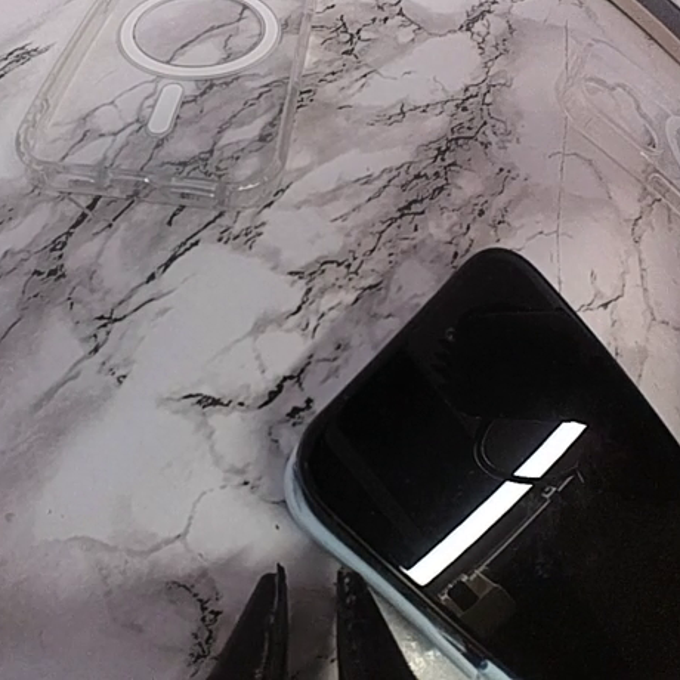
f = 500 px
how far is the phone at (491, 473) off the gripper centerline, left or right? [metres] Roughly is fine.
0.04 m right.
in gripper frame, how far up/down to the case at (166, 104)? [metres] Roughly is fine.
0.09 m up.
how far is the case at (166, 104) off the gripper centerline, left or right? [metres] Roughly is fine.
0.04 m left.
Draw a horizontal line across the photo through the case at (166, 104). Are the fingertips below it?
Yes.
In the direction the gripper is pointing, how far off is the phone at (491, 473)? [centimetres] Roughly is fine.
~1 cm.
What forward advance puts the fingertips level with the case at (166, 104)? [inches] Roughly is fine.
~3 in.
